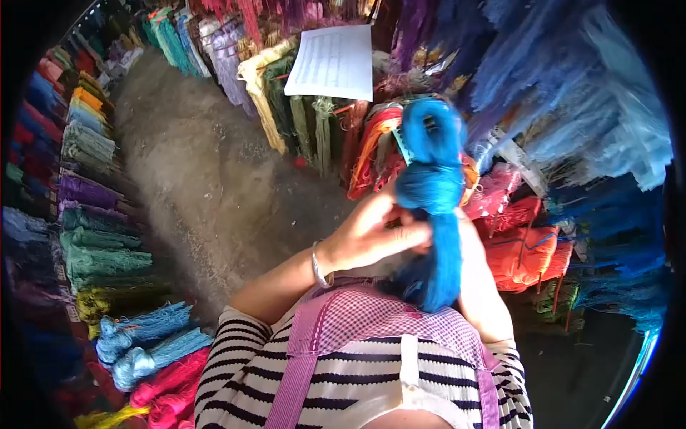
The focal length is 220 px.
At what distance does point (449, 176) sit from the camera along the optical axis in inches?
6.63

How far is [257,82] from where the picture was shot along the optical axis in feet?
1.943

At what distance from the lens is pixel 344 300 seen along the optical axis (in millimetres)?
251

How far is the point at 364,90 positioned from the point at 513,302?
0.834 m

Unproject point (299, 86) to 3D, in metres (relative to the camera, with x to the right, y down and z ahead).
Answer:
(-0.097, -0.311, 0.460)

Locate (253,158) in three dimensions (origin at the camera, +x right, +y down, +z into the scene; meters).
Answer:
(-0.602, -0.408, 1.444)

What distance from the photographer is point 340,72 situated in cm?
48.7

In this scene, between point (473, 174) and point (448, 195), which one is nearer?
point (448, 195)

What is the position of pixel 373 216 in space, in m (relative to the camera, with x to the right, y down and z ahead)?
(0.035, 0.000, 0.230)

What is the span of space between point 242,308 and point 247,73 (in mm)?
653

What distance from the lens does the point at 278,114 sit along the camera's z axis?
71.0 cm

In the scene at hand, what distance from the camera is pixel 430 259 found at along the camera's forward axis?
0.686 ft

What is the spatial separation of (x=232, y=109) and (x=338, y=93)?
1558 millimetres

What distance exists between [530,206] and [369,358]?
0.512 meters

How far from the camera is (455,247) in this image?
0.660 feet

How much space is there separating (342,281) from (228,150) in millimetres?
1402

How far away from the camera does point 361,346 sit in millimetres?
197

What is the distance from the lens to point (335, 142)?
0.745 m

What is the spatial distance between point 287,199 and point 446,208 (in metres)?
1.298
